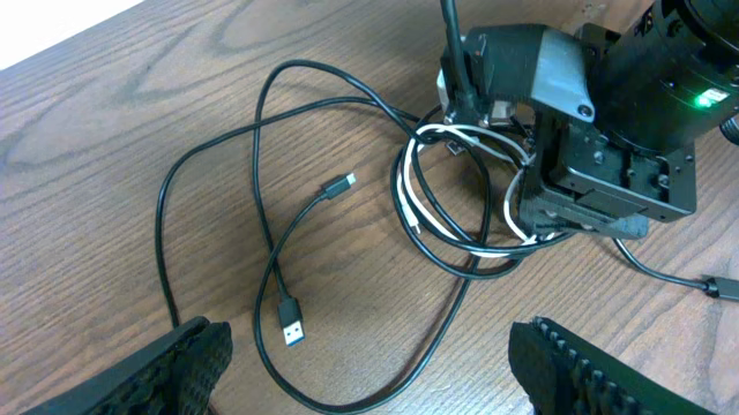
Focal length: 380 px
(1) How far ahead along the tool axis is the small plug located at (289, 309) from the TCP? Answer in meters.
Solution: 0.126 m
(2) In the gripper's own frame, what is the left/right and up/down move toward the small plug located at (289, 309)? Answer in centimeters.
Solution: left by 5.6 cm / down by 10.1 cm
